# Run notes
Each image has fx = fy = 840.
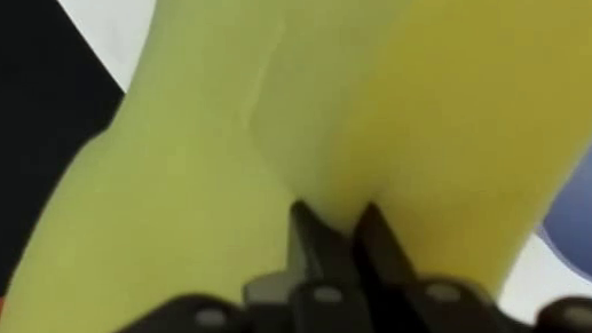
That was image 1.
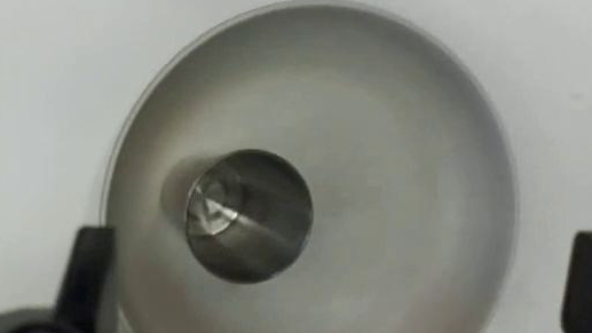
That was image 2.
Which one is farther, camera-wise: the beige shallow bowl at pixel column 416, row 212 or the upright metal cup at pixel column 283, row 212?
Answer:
the beige shallow bowl
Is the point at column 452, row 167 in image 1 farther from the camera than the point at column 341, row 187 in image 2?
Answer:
no
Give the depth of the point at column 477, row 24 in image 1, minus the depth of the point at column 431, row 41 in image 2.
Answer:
-11.5 inches
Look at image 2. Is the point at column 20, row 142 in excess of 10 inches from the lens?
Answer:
yes
